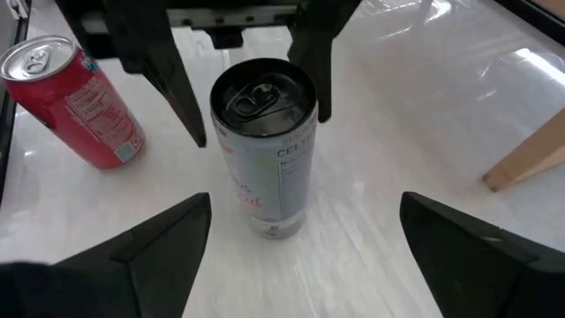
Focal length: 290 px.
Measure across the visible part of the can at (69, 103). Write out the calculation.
Physical size ≈ 6.5 cm
Endpoints: (49, 128), (99, 69)
Size in the image = √((99 - 49)² + (128 - 69)²) = 77 px
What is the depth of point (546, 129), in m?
0.224
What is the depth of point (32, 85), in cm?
20.9
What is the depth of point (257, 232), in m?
0.268
